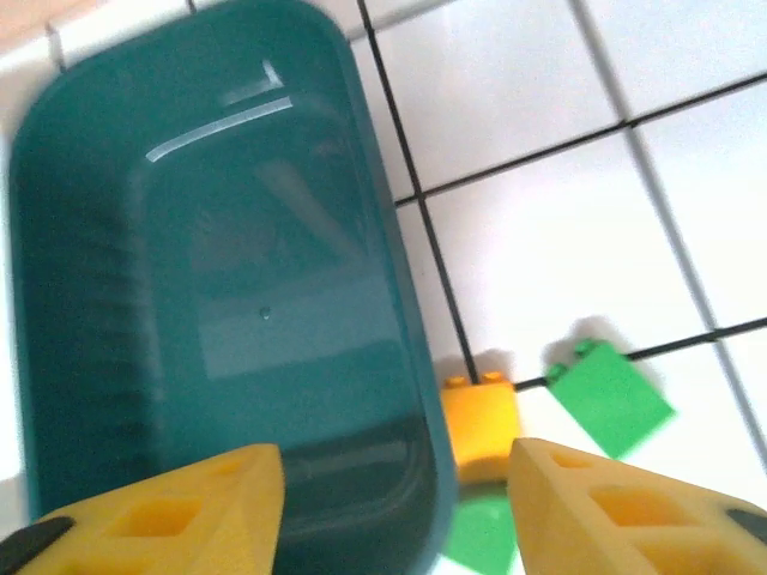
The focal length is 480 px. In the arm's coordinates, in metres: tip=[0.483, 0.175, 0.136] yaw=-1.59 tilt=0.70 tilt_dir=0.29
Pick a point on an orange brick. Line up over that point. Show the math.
Orange brick: at (479, 419)
Spot straight below the gripper: (438, 436)
Offset right in the picture ≈ 0.009 m
Offset up in the picture ≈ 0.001 m
Picture right, in the arm's axes = (cos(yaw), sin(yaw)) = (cos(-1.59), sin(-1.59)) = (-0.019, -1.000)
Picture up, in the arm's axes = (-sin(yaw), cos(yaw)) = (1.000, -0.019)
Move = offset right × picture right + offset up × picture up = 0.009 × (-0.019, -1.000) + 0.001 × (1.000, -0.019) = (0.001, -0.009) m
Target = tip + move = (0.483, 0.175) + (0.001, -0.009) = (0.484, 0.166) m
Length of the move = √(0.001² + (-0.009)²) = 0.009 m
Already lined up (within 0.02 m)? 0.009 < 0.02, so yes
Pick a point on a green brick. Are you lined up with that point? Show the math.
Green brick: at (609, 398)
Spot straight below the gripper: (438, 436)
Offset right in the picture ≈ 0.060 m
Offset up in the picture ≈ 0.009 m
Picture right, in the arm's axes = (cos(yaw), sin(yaw)) = (cos(-1.59), sin(-1.59)) = (-0.019, -1.000)
Picture up, in the arm's axes = (-sin(yaw), cos(yaw)) = (1.000, -0.019)
Move = offset right × picture right + offset up × picture up = 0.060 × (-0.019, -1.000) + 0.009 × (1.000, -0.019) = (0.008, -0.060) m
Target = tip + move = (0.483, 0.175) + (0.008, -0.060) = (0.491, 0.115) m
Length of the move = √(0.008² + (-0.060)²) = 0.061 m
Lined up (within 0.02 m)? 0.061 ≥ 0.02, so no
